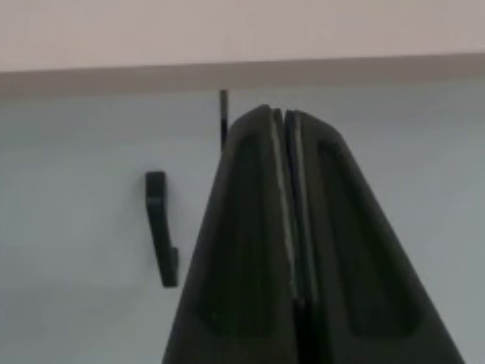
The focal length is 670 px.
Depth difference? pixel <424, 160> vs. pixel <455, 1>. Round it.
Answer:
5 centimetres.
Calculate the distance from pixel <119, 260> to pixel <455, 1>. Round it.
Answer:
27 centimetres.
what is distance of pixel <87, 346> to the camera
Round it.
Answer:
56 centimetres.
